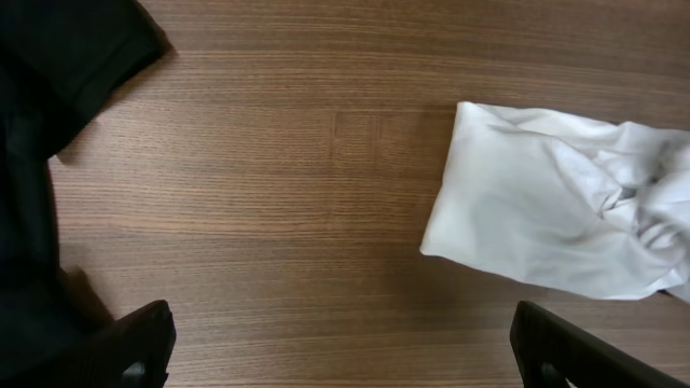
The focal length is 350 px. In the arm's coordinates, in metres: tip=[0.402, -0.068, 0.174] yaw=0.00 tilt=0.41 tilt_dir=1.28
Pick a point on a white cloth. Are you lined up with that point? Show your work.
White cloth: at (562, 211)
Going straight down, the gripper lands at: (315, 222)
Gap right in the image ≈ 0.204 m
Gap up in the image ≈ 0.009 m
Image right, in the arm's axes = (cos(yaw), sin(yaw)) = (cos(0.00), sin(0.00)) = (1.000, 0.000)
Image up, in the arm's axes = (-sin(yaw), cos(yaw)) = (0.000, 1.000)
Move = gap right * image right + gap up * image up = 0.204 * (1.000, 0.000) + 0.009 * (0.000, 1.000) = (0.204, 0.009) m
Target = tip + move = (0.402, -0.068) + (0.204, 0.009) = (0.606, -0.059) m
Distance to move = sqrt(0.204^2 + 0.009^2) = 0.204 m
Lined up (within 0.02 m)? 0.204 >= 0.02, so no
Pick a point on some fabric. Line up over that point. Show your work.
Fabric: at (78, 43)
Going straight down, the gripper lands at: (315, 222)
Gap right in the image ≈ -0.163 m
Gap up in the image ≈ 0.127 m
Image right, in the arm's axes = (cos(yaw), sin(yaw)) = (cos(0.00), sin(0.00)) = (1.000, 0.000)
Image up, in the arm's axes = (-sin(yaw), cos(yaw)) = (0.000, 1.000)
Move = gap right * image right + gap up * image up = -0.163 * (1.000, 0.000) + 0.127 * (0.000, 1.000) = (-0.163, 0.127) m
Target = tip + move = (0.402, -0.068) + (-0.163, 0.127) = (0.239, 0.059) m
Distance to move = sqrt((-0.163)^2 + 0.127^2) = 0.207 m
Already lined up (within 0.02 m)? 0.207 >= 0.02, so no
